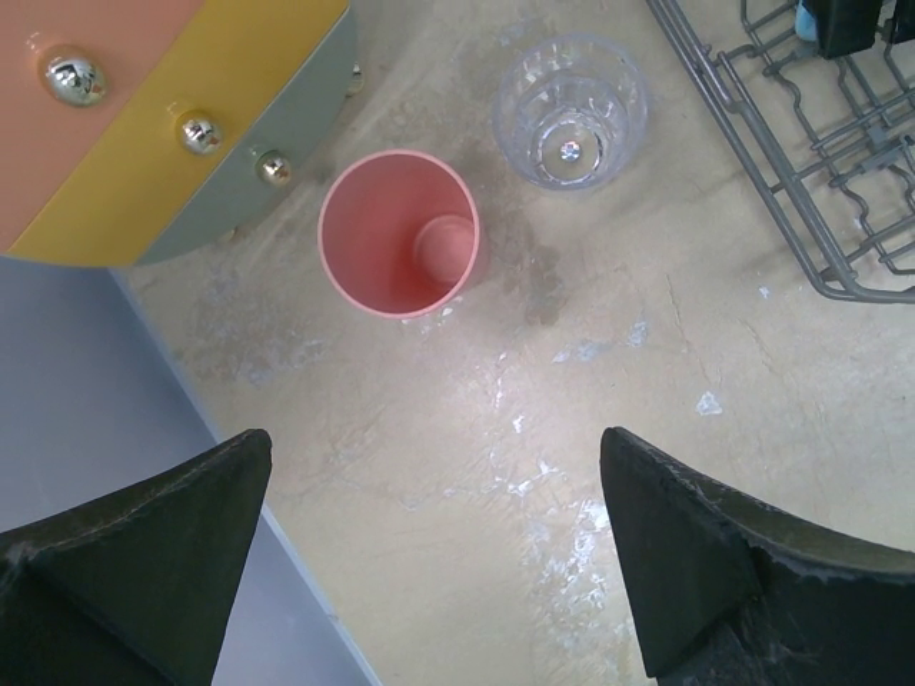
Does reaching the pink cup mean moving the hand left or right?
Answer: Left.
How far does the hand have to reach forward to get level with the pink cup?
Answer: 9.4 inches.
